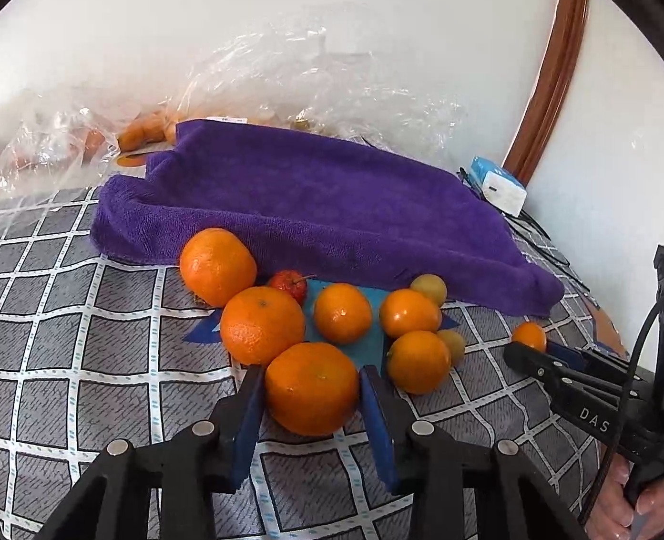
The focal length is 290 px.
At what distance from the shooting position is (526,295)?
0.222 meters

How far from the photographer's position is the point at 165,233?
0.151 metres

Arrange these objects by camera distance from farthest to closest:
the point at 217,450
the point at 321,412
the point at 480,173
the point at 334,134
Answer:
the point at 480,173 → the point at 334,134 → the point at 321,412 → the point at 217,450

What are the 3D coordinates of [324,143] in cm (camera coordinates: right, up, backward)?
(-0.7, 15.0, -32.4)

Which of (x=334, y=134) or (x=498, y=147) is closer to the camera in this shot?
(x=334, y=134)

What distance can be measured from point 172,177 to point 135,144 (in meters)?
0.183

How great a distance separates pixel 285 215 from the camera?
23.0cm

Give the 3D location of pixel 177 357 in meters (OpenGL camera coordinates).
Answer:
(-0.074, -0.041, -0.121)

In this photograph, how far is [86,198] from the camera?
181 mm

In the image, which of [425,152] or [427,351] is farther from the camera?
[425,152]

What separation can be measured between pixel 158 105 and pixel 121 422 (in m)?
0.390

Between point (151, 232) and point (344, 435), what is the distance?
0.499 ft

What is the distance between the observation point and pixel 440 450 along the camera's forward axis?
62 millimetres

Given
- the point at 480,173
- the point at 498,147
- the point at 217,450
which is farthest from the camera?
the point at 498,147

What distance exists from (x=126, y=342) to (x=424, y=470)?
0.459 ft

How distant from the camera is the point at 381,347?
0.163m

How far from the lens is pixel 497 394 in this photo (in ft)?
0.518

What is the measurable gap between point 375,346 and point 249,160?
235 mm

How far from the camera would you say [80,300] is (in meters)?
0.119

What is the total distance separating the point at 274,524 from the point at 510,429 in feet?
0.482

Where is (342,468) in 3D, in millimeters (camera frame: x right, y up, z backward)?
(6, -83, -104)

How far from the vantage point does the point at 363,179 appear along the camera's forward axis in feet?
1.103

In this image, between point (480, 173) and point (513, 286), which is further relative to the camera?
point (480, 173)
